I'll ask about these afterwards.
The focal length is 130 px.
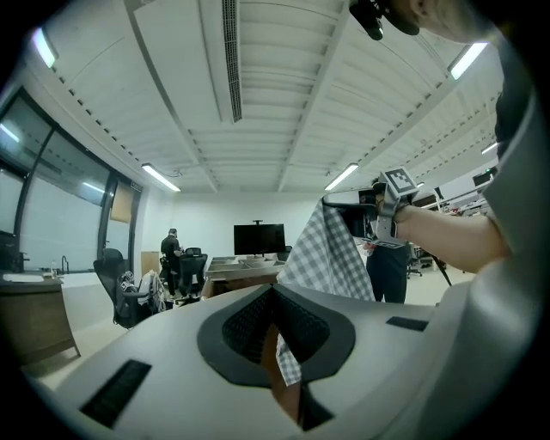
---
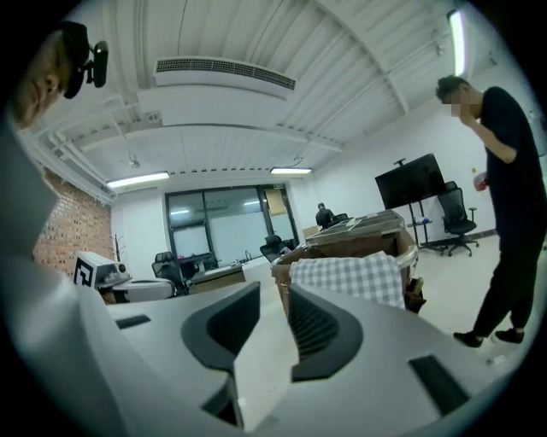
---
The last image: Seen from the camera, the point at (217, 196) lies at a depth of 3.18 metres.
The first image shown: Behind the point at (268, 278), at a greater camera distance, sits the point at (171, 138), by 1.01 metres.
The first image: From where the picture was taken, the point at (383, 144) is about 1.88 metres away.
